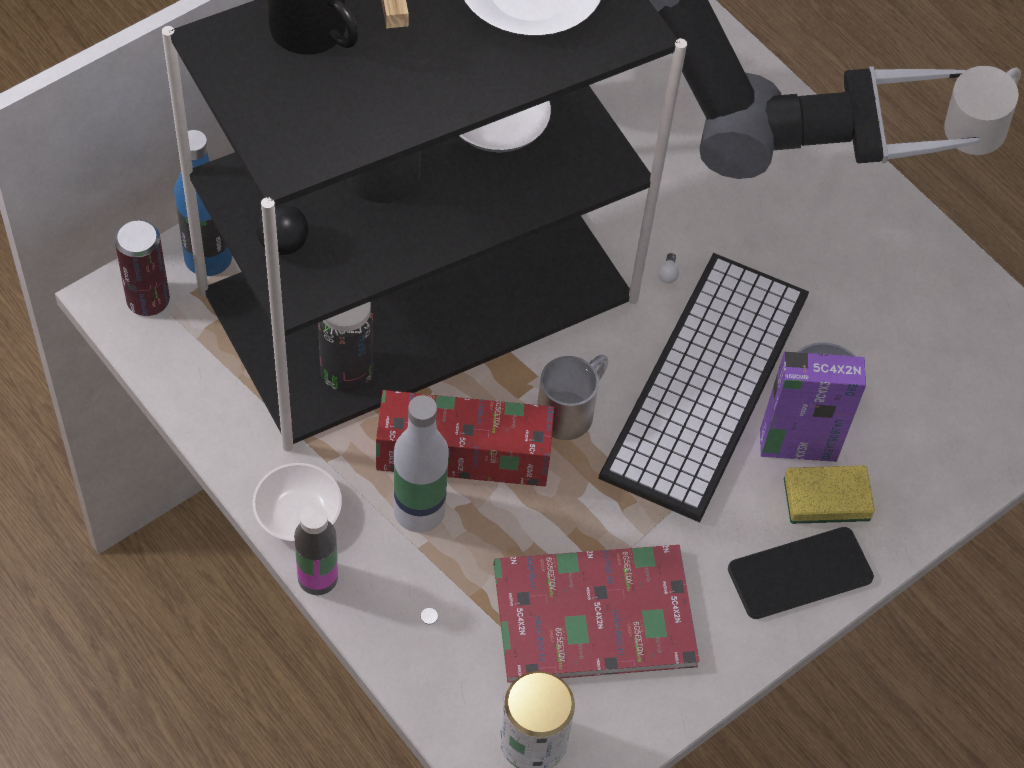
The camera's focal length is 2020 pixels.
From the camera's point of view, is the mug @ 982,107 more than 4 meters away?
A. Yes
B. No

B. No

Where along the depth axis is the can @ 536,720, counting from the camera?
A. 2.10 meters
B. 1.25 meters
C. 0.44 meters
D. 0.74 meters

A. 2.10 meters

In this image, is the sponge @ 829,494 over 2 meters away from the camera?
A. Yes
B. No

A. Yes

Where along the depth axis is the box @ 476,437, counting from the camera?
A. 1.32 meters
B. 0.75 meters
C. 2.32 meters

C. 2.32 meters

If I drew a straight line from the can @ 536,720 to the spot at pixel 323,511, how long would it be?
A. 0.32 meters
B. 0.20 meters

A. 0.32 meters

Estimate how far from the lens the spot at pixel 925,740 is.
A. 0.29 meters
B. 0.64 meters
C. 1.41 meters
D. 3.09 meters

D. 3.09 meters

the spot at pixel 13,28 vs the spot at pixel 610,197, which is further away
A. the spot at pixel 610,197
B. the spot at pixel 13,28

B. the spot at pixel 13,28

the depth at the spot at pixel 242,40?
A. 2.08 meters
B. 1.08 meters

A. 2.08 meters

